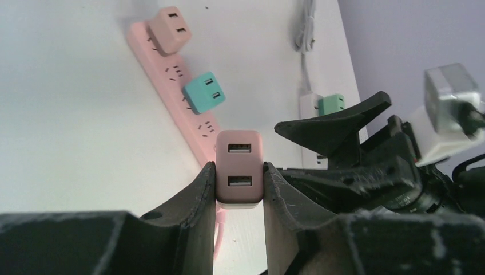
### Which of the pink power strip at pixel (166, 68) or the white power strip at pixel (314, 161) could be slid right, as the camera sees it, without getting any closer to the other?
the white power strip

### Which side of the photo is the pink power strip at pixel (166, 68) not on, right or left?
right

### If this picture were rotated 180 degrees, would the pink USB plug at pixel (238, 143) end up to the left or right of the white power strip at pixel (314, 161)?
right

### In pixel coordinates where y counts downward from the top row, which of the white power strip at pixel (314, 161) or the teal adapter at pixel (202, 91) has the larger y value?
the white power strip

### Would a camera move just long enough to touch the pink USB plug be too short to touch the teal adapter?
yes

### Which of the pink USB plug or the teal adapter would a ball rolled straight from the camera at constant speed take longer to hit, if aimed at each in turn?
the teal adapter

